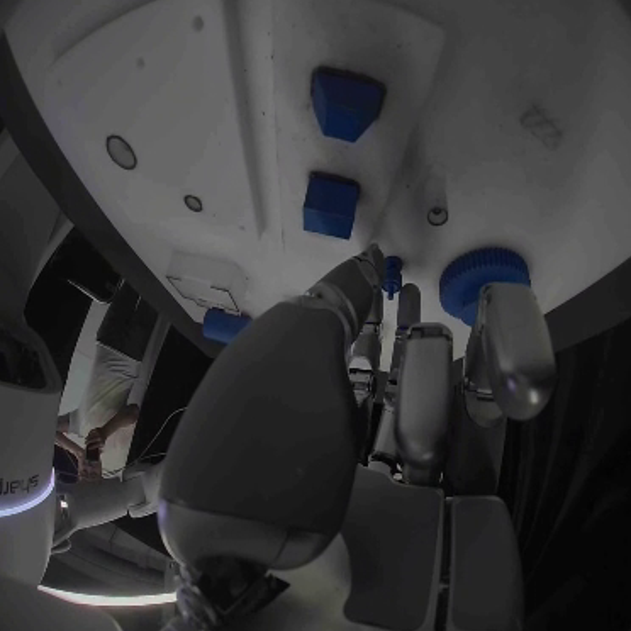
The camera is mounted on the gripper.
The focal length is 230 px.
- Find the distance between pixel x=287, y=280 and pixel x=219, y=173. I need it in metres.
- I get 0.100m.
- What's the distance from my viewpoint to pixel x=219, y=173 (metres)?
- The depth is 0.102m.
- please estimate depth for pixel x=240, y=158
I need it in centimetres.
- The camera is 9.4cm from pixel x=240, y=158.
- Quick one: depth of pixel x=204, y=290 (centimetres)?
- Its depth is about 19.6cm.
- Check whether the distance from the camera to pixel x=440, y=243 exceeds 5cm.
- yes
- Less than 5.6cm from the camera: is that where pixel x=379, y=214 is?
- no
